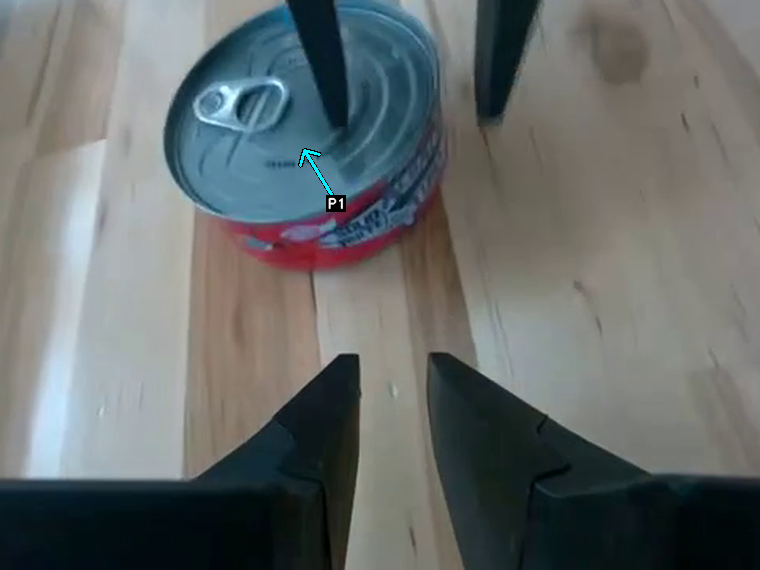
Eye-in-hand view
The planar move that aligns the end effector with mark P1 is 2.3 cm left and 4.3 cm up.
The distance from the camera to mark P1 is 13.7 cm.
